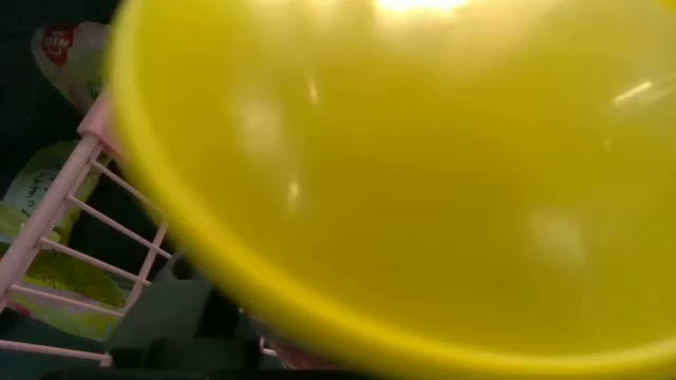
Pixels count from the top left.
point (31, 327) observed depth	0.358 m
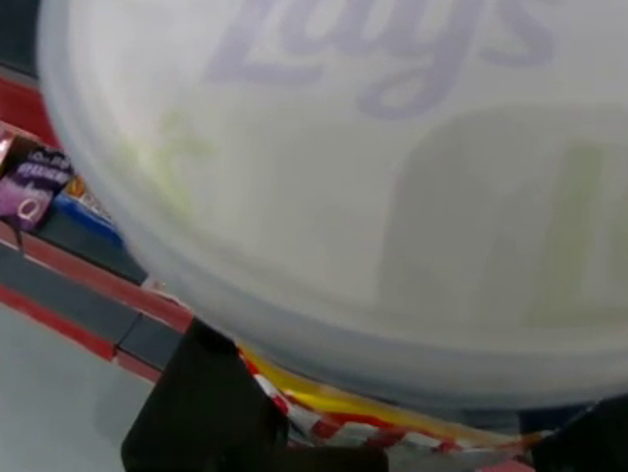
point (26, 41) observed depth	0.409 m
